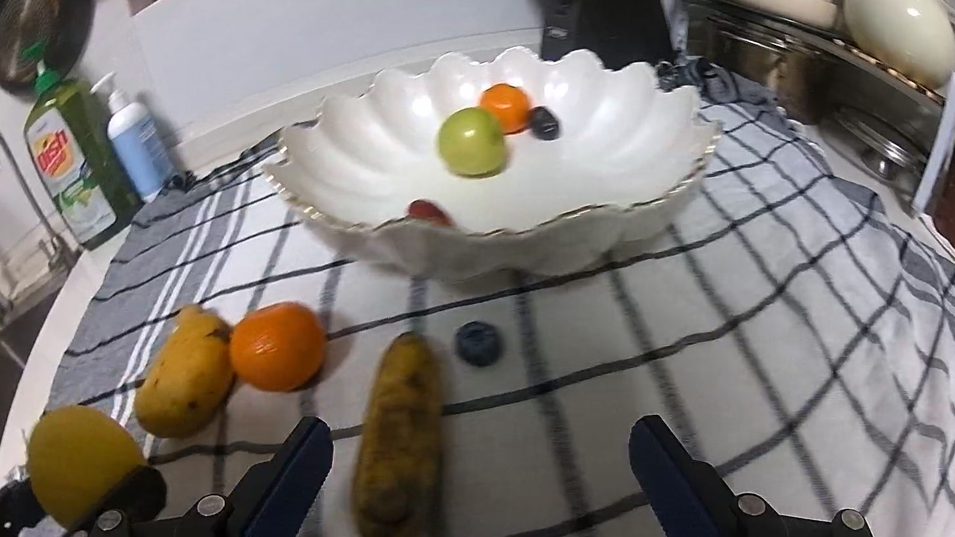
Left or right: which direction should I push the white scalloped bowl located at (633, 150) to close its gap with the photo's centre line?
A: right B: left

B: left

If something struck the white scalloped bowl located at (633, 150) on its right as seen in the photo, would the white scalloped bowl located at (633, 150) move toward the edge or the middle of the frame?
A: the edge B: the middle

B: the middle

